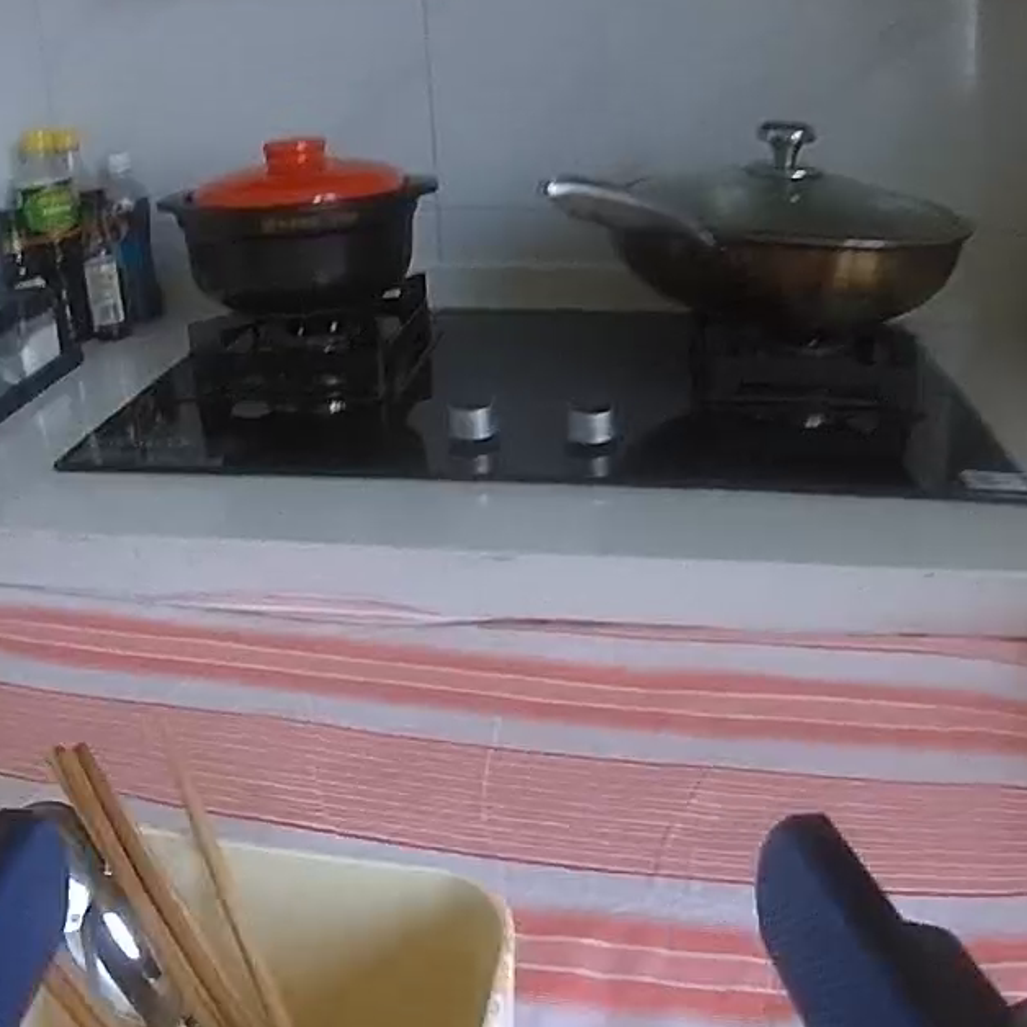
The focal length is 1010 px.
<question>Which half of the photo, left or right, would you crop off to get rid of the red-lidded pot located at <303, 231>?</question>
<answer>left</answer>
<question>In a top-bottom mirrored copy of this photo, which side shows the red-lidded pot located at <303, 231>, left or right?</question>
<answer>left</answer>
